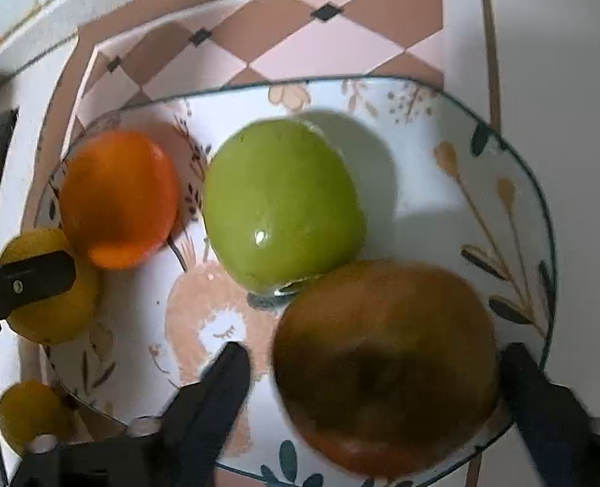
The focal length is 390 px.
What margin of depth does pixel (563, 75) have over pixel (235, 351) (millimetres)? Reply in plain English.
Around 24 millimetres, I think.
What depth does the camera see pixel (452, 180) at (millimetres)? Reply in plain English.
Around 132 millimetres.
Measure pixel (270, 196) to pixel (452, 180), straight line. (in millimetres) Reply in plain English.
Somewhere around 67 millimetres.
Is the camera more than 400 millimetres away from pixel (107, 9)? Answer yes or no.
no
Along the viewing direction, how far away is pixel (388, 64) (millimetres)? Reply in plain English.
163 millimetres from the camera.
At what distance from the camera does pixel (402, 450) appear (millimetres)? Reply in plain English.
It's about 83 millimetres away.
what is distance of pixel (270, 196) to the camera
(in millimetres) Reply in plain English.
113 millimetres, roughly.
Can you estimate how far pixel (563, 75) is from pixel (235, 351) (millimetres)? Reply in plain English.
My estimate is 171 millimetres.
